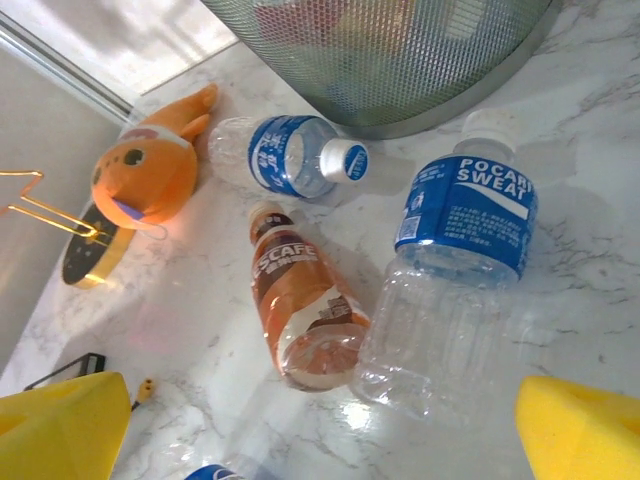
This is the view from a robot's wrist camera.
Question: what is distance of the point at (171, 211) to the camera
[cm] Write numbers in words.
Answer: forty-three centimetres

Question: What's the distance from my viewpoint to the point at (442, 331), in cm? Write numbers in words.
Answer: sixteen centimetres

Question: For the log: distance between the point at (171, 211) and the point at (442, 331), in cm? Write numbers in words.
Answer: thirty-four centimetres

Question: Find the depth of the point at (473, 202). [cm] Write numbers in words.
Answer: eighteen centimetres

